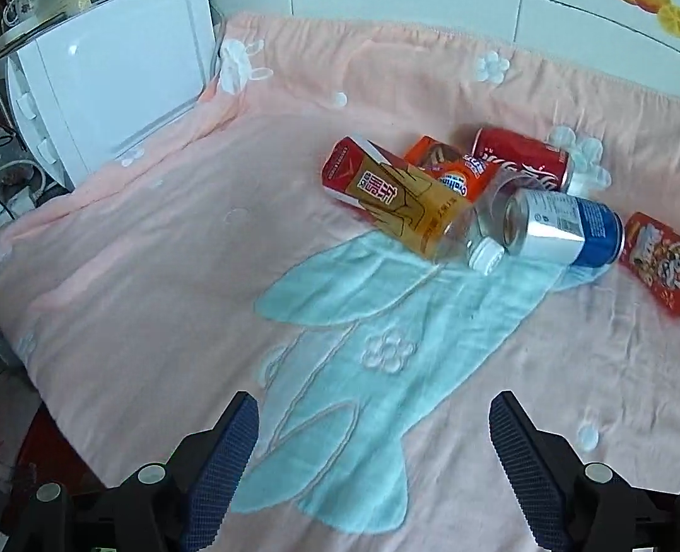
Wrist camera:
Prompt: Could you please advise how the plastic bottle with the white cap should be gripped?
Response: Grip it gently around the body, as squeezing too hard could dent the plastic.

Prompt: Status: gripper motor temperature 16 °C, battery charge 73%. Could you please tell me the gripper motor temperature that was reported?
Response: The reported gripper motor temperature is 16 °C.

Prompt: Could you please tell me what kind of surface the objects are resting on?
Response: They are resting on a soft pink fabric cover with light blue and white decorations.

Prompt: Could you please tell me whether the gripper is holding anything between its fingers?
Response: No, there is nothing held between the gripper's fingers.

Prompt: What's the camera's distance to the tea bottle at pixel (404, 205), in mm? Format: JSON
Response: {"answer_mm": 316}

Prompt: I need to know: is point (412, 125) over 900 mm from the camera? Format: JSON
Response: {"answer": false}

